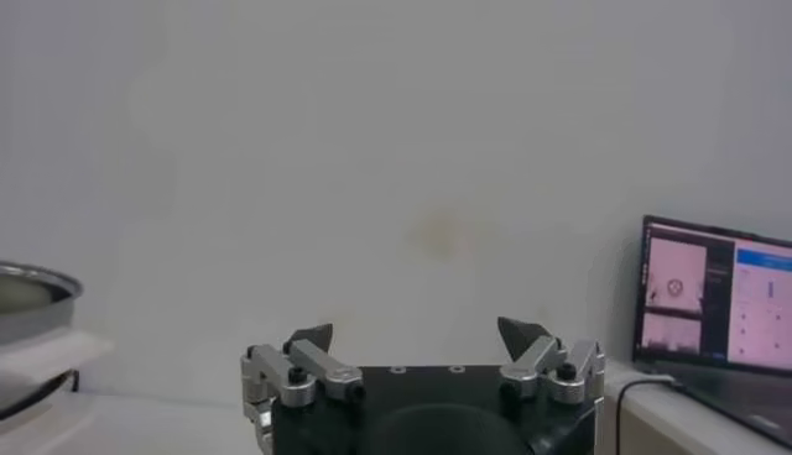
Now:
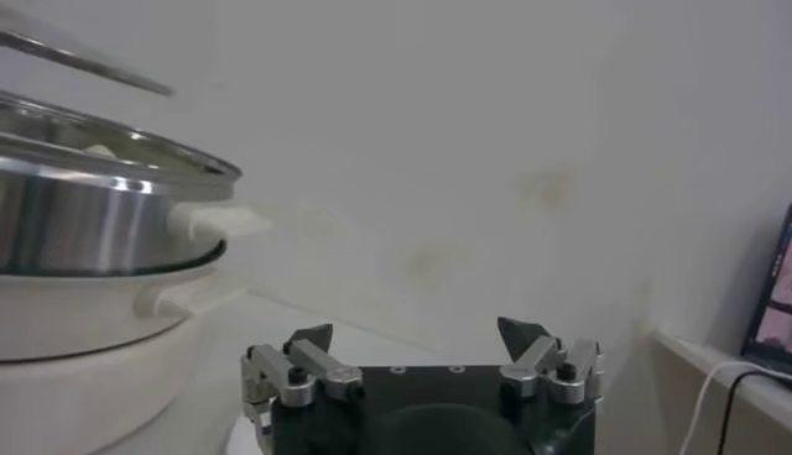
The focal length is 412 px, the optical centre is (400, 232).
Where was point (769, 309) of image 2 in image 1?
[646, 314]
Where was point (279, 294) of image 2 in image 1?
[177, 394]
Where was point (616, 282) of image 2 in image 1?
[514, 314]
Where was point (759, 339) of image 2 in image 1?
[644, 344]
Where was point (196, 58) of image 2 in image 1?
[49, 162]
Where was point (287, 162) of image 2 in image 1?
[167, 253]
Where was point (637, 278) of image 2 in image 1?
[532, 307]
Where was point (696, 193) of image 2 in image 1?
[565, 220]
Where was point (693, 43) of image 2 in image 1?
[533, 90]
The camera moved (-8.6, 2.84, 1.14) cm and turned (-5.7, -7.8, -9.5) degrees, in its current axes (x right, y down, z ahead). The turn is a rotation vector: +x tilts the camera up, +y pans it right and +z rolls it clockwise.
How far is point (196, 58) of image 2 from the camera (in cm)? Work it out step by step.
Match in image 1: (49, 162)
Lens distortion: small
Without the rotation = (49, 162) rotated by (5.7, 7.8, 9.5) degrees = (146, 79)
Parallax in x = 146 - 196 = -50 px
Pixels from centre = 146 - 400 = -254 px
Depth = (focal length * move right - pixels from centre * move ahead) / parallax = (412 * (-8.6) - (-254) * 1.14) / (-50) = (-3543.2 - (-289.56)) / (-50) = -3253.64 / (-50) = 65.1 cm
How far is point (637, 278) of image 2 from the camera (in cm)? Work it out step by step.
Match in image 1: (532, 307)
Lens distortion: small
Without the rotation = (532, 307) rotated by (5.7, 7.8, 9.5) degrees = (582, 294)
Parallax in x = 582 - 637 = -55 px
Pixels from centre = 582 - 400 = 182 px
Depth = (focal length * move right - pixels from centre * move ahead) / parallax = (412 * (-8.6) - 182 * 1.14) / (-55) = (-3543.2 - 207.48) / (-55) = -3750.68 / (-55) = 68.2 cm
